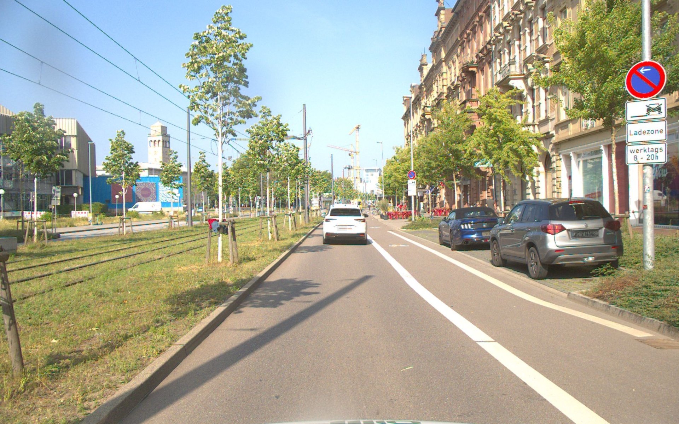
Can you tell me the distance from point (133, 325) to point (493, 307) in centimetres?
519

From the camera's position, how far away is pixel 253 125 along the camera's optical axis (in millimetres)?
23432

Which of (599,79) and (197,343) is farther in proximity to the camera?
(599,79)

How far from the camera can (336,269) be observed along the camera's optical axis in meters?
13.5

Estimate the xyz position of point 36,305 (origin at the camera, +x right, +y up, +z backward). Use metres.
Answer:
(-4.90, -1.46, -9.07)

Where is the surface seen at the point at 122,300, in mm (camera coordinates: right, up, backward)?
(-3633, -1437, -9323)

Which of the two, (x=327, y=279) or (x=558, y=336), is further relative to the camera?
(x=327, y=279)

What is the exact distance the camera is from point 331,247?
780 inches

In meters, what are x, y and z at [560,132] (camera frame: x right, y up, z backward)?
(11.14, 3.73, -29.48)

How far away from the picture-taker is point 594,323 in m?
7.67

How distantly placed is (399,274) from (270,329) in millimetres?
5901

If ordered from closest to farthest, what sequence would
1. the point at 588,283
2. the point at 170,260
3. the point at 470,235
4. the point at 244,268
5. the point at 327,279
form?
the point at 588,283, the point at 327,279, the point at 244,268, the point at 170,260, the point at 470,235

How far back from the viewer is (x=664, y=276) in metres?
8.19

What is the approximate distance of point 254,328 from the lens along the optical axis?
23.5ft

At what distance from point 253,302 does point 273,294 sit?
727 millimetres

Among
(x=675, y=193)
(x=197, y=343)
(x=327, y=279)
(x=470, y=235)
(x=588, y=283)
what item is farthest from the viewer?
(x=675, y=193)

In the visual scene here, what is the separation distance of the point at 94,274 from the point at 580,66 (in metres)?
13.0

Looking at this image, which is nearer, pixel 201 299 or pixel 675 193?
pixel 201 299

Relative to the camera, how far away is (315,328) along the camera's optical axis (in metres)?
7.24

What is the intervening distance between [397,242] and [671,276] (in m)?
14.2

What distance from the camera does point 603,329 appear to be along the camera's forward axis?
7.29 m

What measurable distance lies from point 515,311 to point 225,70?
367 inches

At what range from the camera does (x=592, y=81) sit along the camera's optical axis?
45.7 feet
